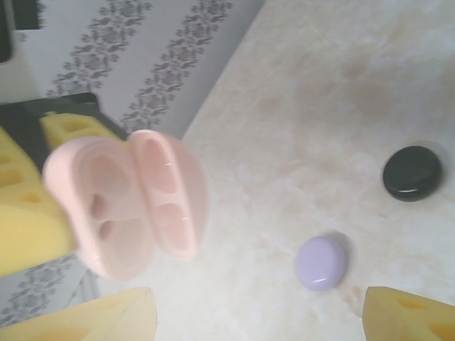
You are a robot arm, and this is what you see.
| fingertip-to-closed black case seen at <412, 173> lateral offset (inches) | right 5 |
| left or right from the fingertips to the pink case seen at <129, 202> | left |
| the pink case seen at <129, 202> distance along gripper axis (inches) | 1 |
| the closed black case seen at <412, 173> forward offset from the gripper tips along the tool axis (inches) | 7 |
